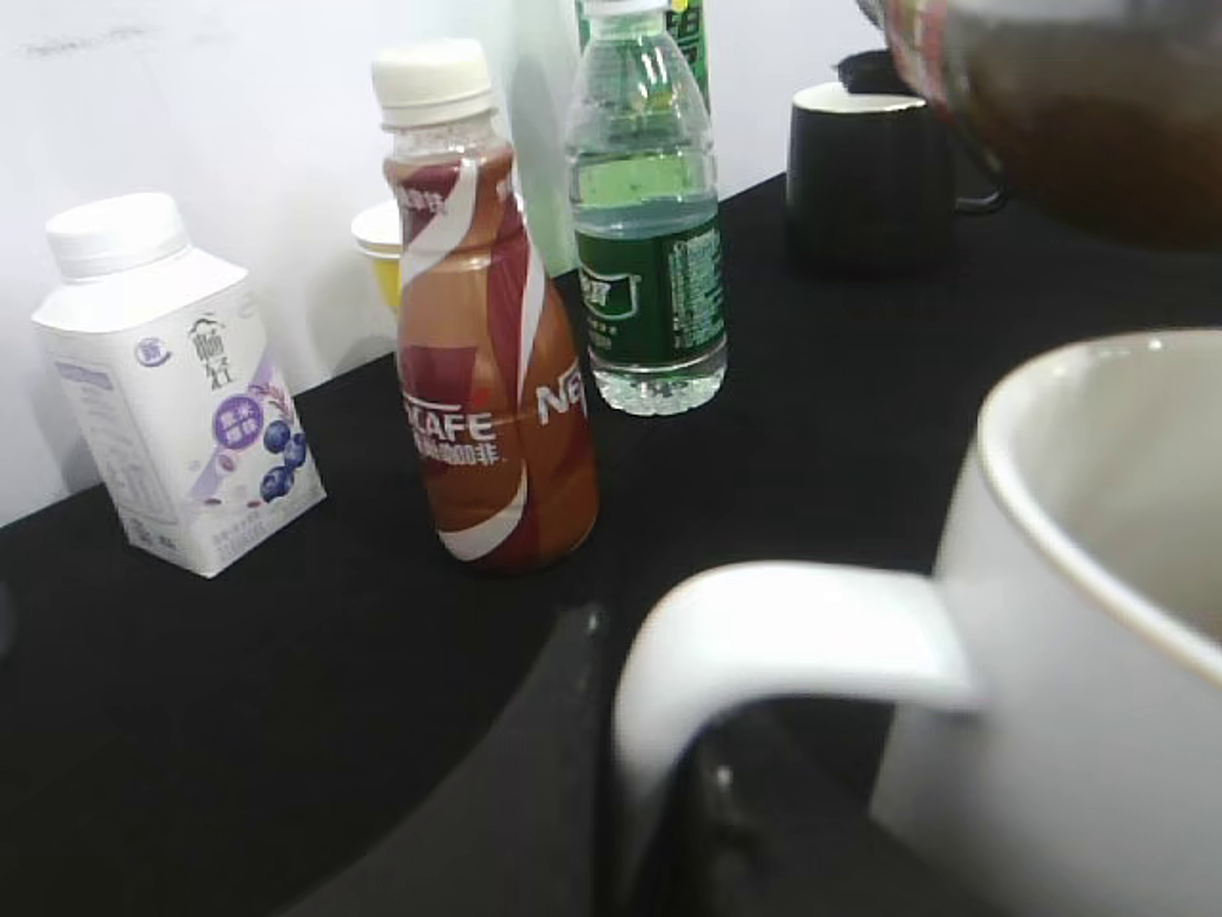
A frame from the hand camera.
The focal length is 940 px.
The width of the white milk carton is 0.070 m.
Between the Nescafe bottle and the white milk carton, the bigger item is the Nescafe bottle.
The Nescafe bottle is roughly 0.048 m across.
The Euclidean distance from the Nescafe bottle at (485, 362) to the white milk carton at (174, 409) measures 0.111 m.
